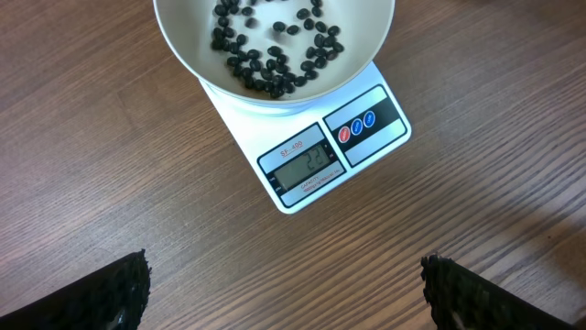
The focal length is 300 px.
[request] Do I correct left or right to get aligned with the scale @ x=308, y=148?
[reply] From what I can see, right.
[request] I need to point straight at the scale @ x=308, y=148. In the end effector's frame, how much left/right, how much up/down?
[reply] It's 14 mm right and 36 mm down in the gripper's frame.
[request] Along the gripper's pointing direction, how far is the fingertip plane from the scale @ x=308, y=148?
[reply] 187 mm from the fingertips.
